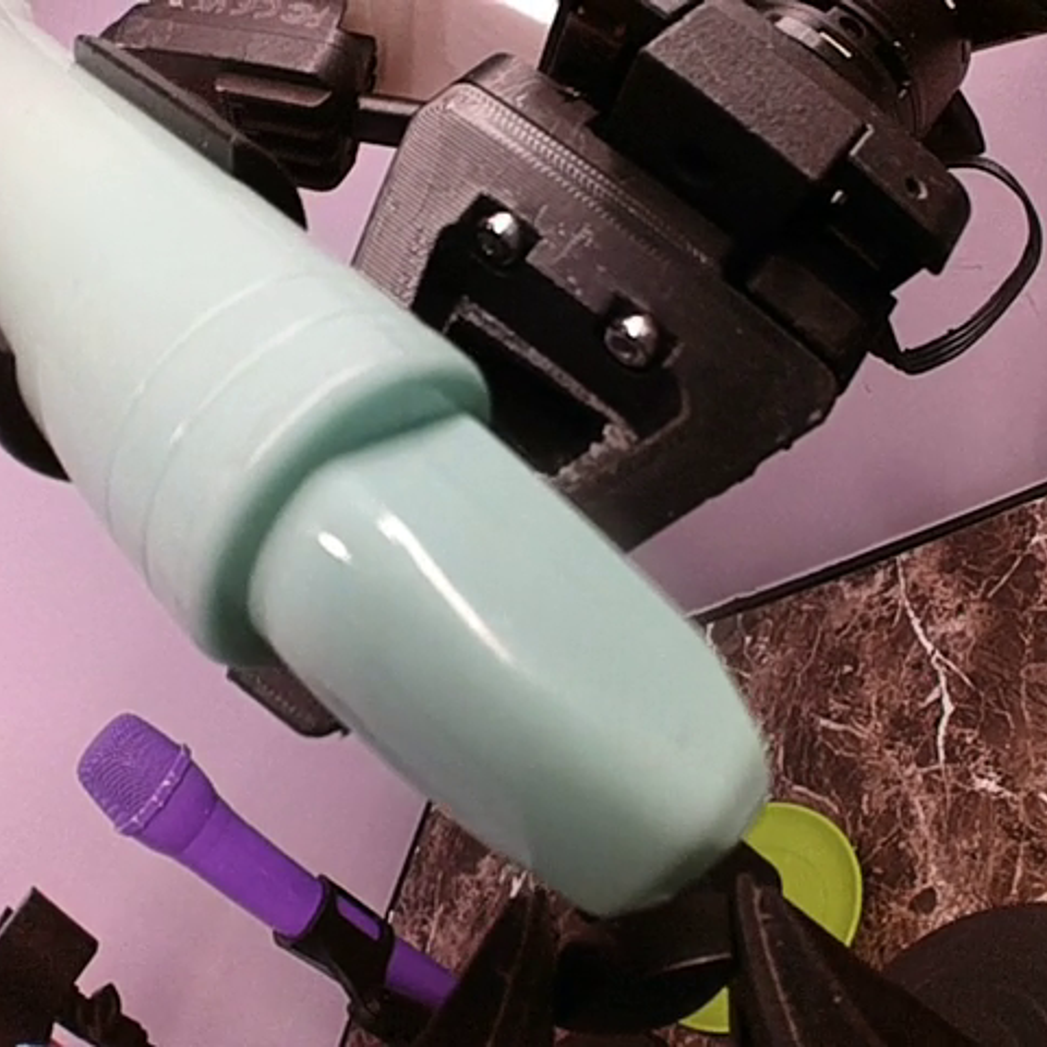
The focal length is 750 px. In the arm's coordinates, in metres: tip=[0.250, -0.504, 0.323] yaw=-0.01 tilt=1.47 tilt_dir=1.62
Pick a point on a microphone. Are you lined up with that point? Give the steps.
Microphone: at (278, 441)
Where the gripper would land if lowered straight down: (642, 922)
Gap right in the picture ~ 0.022 m, after correcting for the viewing angle (in raw pixels, the point is left of the landing spot)
Gap up in the picture ~ -0.012 m, after correcting for the viewing angle (in raw pixels, the point is above the landing spot)
Picture right, in the arm's axes = (cos(yaw), sin(yaw)) = (cos(-0.01), sin(-0.01)) = (1.000, -0.010)
Picture up, in the arm's axes = (-sin(yaw), cos(yaw)) = (0.010, 1.000)
Move = gap right * picture right + gap up * picture up = 0.022 * (1.000, -0.010) + (-0.012) * (0.010, 1.000) = (0.022, -0.012) m
Goal = tip + move = (0.250, -0.504) + (0.022, -0.012) = (0.272, -0.516) m
Length of the move = sqrt(0.022**2 + (-0.012)**2) = 0.025 m
Lined up (within 0.02 m)? 0.025 >= 0.02, so no
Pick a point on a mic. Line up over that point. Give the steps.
Mic: at (136, 773)
Where the gripper would land if lowered straight down: (642, 922)
Gap right in the picture ~ -0.226 m
Gap up in the picture ~ 0.106 m
Picture right, in the arm's axes = (cos(yaw), sin(yaw)) = (cos(-0.01), sin(-0.01)) = (1.000, -0.010)
Picture up, in the arm's axes = (-sin(yaw), cos(yaw)) = (0.010, 1.000)
Move = gap right * picture right + gap up * picture up = -0.226 * (1.000, -0.010) + 0.106 * (0.010, 1.000) = (-0.225, 0.108) m
Goal = tip + move = (0.250, -0.504) + (-0.225, 0.108) = (0.025, -0.396) m
Length of the move = sqrt((-0.225)**2 + 0.108**2) = 0.250 m
Lined up to begin with (within 0.02 m)? 0.250 >= 0.02, so no
